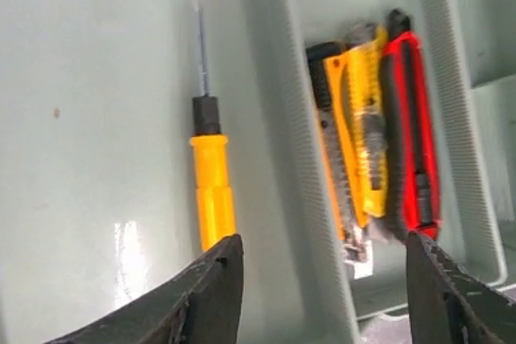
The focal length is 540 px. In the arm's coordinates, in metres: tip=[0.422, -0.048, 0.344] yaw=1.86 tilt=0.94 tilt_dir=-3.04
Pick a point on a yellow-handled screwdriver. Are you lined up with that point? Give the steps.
Yellow-handled screwdriver: pixel (212, 204)
Spot straight below the gripper: (261, 225)
Gap right in the image: about -0.025 m
Gap up in the image: about 0.011 m
Image right, in the arm's axes = (cos(yaw), sin(yaw)) = (cos(1.86), sin(1.86)) = (-0.285, 0.958)
Image up, in the arm's axes = (-sin(yaw), cos(yaw)) = (-0.958, -0.285)
Move = gap right * image right + gap up * image up = -0.025 * (-0.285, 0.958) + 0.011 * (-0.958, -0.285) = (-0.003, -0.027) m
New position = tip + move = (0.422, -0.048) + (-0.003, -0.027) = (0.419, -0.075) m
Distance to move = sqrt((-0.003)^2 + (-0.027)^2) = 0.027 m
Lined up (within 0.02 m)? 0.027 >= 0.02, so no
